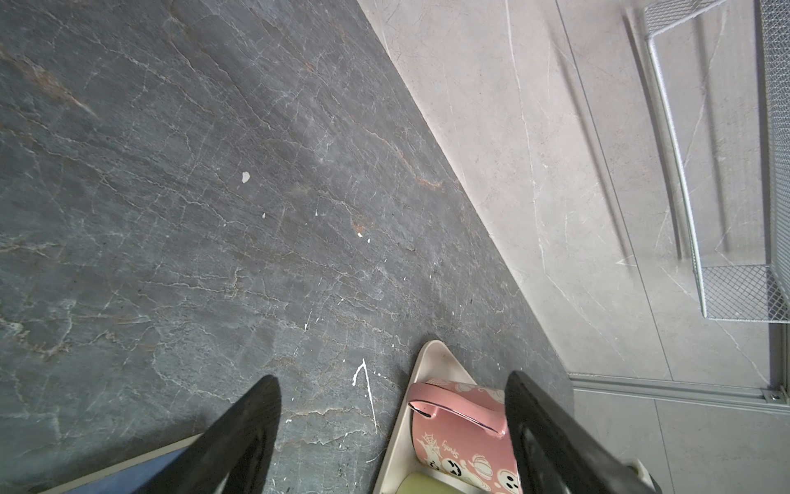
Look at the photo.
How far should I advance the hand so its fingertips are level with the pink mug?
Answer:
approximately 4.1 inches
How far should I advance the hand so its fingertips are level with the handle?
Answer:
approximately 4.5 inches
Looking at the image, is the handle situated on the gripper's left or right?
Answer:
right
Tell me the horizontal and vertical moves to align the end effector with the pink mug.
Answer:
2.5 inches to the right, 7.5 inches down
